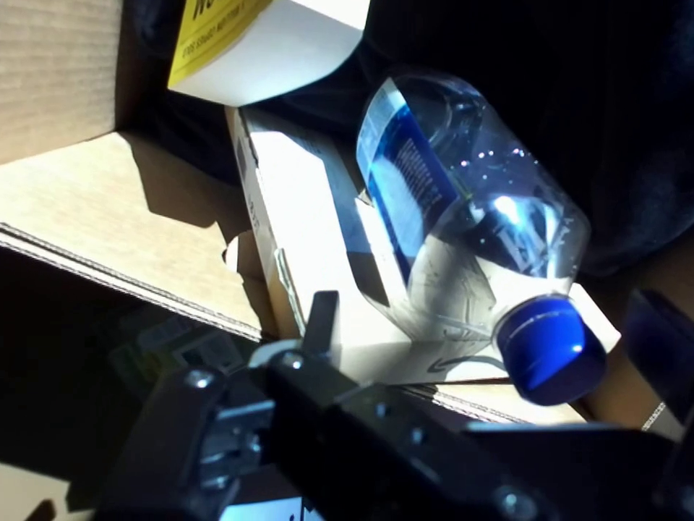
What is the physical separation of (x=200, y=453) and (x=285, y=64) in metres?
0.176

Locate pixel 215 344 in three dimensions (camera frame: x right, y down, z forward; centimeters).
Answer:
(-11.0, 7.1, 45.6)

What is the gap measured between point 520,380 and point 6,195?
207mm

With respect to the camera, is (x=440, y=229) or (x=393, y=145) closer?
(x=440, y=229)

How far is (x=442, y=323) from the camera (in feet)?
0.684

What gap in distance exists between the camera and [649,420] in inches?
9.15

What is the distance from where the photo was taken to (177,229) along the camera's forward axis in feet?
0.882

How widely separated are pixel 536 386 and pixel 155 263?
6.25 inches

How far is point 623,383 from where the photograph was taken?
0.250 meters

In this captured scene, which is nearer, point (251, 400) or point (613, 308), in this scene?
point (251, 400)

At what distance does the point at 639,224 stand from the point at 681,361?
0.116 m

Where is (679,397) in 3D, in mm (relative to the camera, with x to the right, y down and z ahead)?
(83, 34, 126)

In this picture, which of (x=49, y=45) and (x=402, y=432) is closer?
(x=402, y=432)

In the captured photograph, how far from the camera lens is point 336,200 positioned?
269 millimetres

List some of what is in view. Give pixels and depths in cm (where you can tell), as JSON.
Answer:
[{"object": "white carton", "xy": [299, 225], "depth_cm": 24.4}, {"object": "clear water bottle", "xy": [486, 210]}]

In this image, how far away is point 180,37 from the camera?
28.4cm

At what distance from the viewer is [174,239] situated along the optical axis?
257 millimetres

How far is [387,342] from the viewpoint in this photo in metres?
0.203
